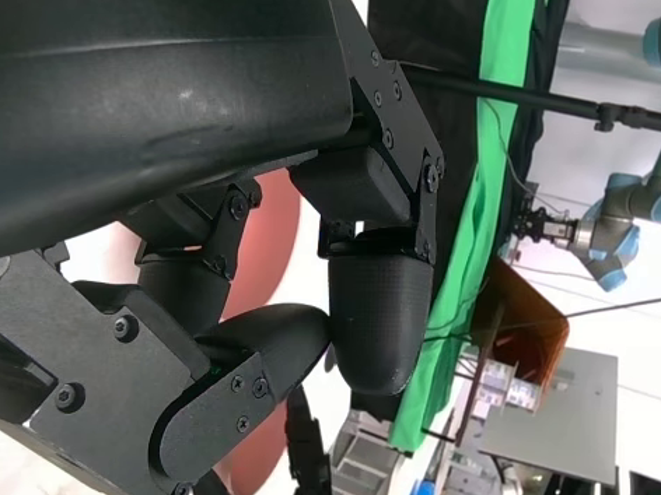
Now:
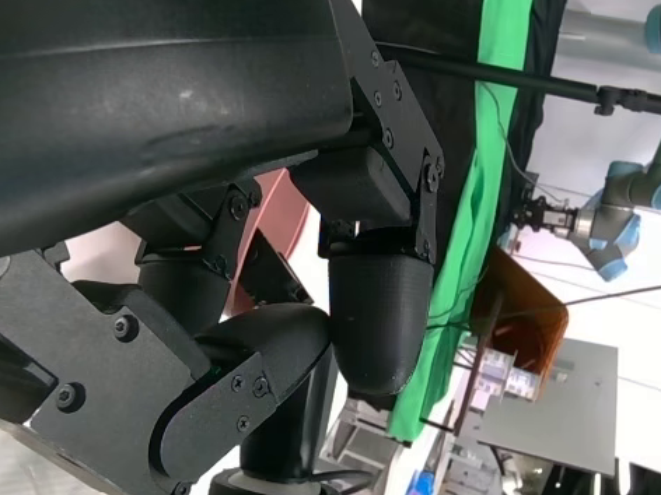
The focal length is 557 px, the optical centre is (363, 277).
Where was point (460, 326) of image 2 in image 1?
[461, 337]
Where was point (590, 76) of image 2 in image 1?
[589, 89]
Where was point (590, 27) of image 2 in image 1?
[589, 39]
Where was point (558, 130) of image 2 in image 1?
[558, 144]
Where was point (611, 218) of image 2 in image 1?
[610, 229]
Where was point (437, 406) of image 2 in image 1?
[438, 416]
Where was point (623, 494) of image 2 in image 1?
out of view
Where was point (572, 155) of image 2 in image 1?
[571, 165]
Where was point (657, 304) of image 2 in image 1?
[656, 313]
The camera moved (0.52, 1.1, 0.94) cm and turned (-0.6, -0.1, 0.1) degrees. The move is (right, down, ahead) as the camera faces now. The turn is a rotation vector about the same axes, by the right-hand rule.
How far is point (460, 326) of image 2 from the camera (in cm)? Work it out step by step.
Same point in image 1: (461, 337)
Lens distortion: small
With the camera's turn undone = (461, 337) rotated by (0.6, 0.1, -0.1) degrees = (462, 331)
Disparity in y = 331 - 326 = 5 px, too small to triangulate
Depth by eye ≈ 123.0 cm
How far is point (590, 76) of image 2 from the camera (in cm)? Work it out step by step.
Same point in image 1: (589, 89)
Lens distortion: small
With the camera's turn undone = (589, 89) rotated by (0.6, 0.1, -0.1) degrees = (591, 82)
Disparity in y = 82 - 76 = 6 px, too small to triangulate
Depth by eye ≈ 162.2 cm
